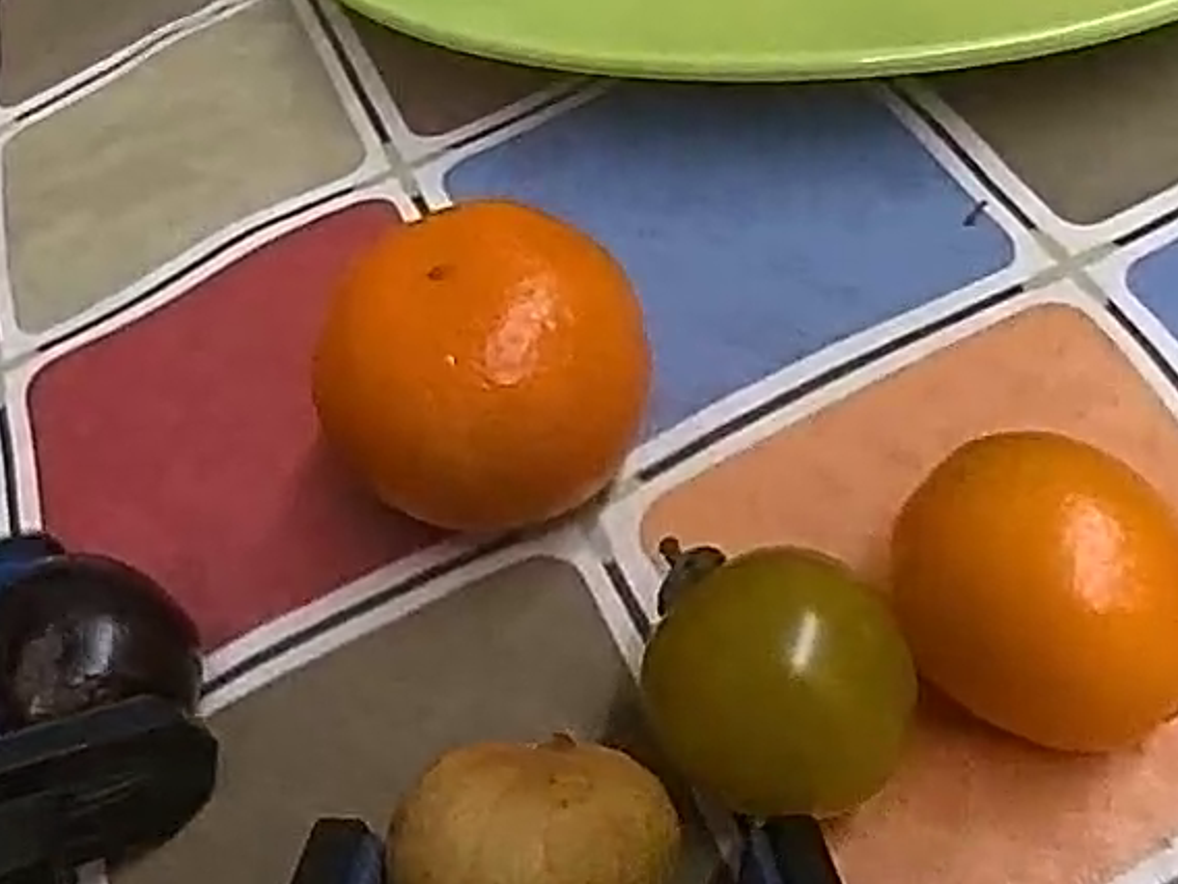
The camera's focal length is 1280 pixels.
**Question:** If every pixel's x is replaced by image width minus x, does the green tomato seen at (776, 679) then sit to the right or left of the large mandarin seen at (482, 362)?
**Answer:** left

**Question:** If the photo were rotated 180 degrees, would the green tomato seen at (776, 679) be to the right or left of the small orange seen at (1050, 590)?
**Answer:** right

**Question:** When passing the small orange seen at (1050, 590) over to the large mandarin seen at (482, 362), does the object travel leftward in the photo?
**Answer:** yes

